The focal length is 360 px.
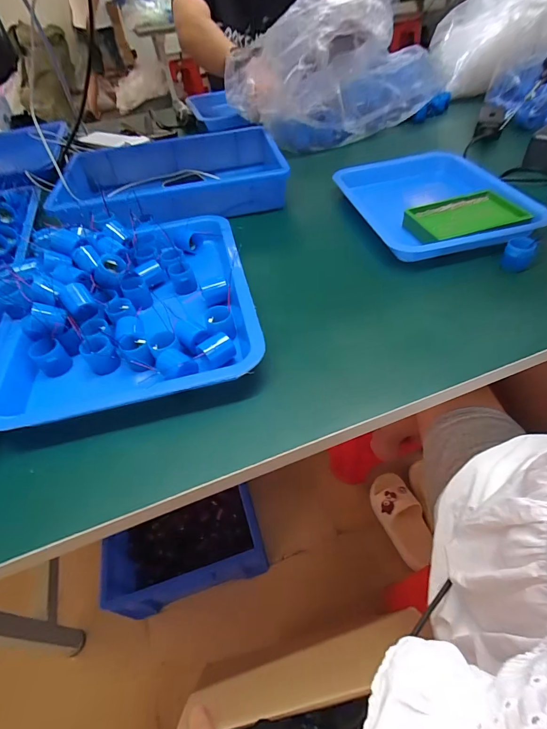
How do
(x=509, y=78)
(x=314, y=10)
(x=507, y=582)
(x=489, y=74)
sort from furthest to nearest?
1. (x=489, y=74)
2. (x=509, y=78)
3. (x=314, y=10)
4. (x=507, y=582)

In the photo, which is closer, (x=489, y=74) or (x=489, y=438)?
(x=489, y=438)

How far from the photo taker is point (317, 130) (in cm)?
79.6

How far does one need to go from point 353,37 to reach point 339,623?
127.5cm

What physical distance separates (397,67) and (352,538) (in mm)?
1143

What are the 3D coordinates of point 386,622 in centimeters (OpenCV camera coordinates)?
(18.3, 41.7, 55.9)

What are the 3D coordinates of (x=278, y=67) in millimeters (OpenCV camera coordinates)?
(13, -618, 790)

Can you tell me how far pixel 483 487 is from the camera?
374 millimetres

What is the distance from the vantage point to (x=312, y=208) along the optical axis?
0.659 meters

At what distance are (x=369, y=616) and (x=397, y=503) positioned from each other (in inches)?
10.52

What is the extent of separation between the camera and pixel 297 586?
887 mm

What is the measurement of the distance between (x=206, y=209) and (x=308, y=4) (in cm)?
52.9

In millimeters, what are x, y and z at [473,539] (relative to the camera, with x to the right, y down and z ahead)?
(179, 157, 310)

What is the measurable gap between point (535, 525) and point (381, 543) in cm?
78.6

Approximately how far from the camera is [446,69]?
0.972 m

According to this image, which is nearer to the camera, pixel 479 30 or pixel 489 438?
pixel 489 438

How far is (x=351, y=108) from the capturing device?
0.924 meters

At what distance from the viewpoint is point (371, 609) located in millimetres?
809

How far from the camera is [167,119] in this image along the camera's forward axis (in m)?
1.104

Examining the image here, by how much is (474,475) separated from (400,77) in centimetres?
93.5

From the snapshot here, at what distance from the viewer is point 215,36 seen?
939 millimetres

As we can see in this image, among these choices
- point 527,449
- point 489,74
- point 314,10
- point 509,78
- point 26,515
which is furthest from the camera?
point 489,74

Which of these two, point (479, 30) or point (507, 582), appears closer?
point (507, 582)
